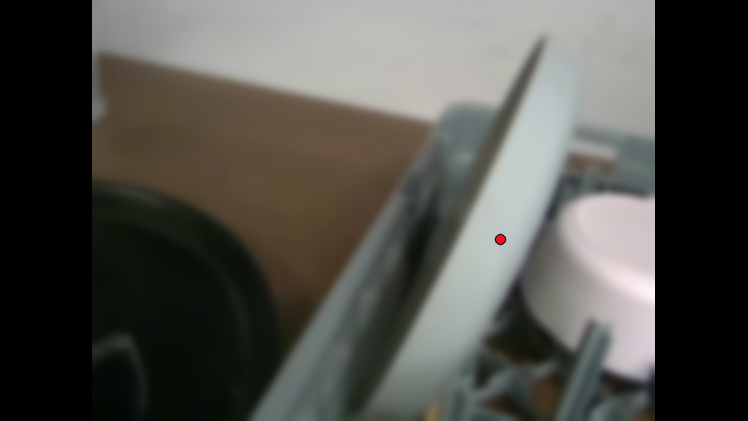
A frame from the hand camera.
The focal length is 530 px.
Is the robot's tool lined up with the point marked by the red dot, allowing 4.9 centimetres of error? Yes
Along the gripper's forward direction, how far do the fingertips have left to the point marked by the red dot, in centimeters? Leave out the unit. 6.0
